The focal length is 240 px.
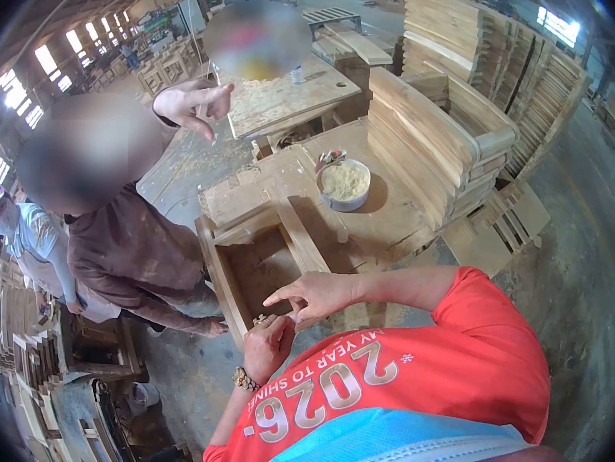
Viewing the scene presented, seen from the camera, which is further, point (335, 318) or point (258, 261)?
point (335, 318)

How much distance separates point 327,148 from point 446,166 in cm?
53.3

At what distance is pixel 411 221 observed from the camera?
75.8cm

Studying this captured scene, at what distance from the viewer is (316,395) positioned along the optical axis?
242mm

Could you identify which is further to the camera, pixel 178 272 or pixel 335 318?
pixel 335 318

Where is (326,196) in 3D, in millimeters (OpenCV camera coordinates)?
(62, -113, 761)

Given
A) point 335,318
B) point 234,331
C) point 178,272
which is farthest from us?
point 335,318

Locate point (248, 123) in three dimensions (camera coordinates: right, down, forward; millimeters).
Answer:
(-273, -496, 991)

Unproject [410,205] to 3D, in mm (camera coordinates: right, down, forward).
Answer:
(368, -91, 789)

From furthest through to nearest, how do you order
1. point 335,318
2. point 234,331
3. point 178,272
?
point 335,318 → point 178,272 → point 234,331

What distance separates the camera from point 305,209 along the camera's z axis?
0.835 meters

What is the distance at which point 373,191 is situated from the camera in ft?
2.662

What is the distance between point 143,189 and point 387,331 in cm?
253.6

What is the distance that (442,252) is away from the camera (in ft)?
4.702

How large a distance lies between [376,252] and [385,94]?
51.9 cm

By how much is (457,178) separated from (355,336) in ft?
1.627

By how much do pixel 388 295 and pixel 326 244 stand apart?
0.426 m

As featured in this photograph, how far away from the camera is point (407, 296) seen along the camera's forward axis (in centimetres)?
34.3

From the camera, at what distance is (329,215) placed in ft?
2.658

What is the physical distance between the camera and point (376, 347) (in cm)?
26.8

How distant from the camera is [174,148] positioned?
218.4 cm

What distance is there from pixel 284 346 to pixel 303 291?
10.9cm
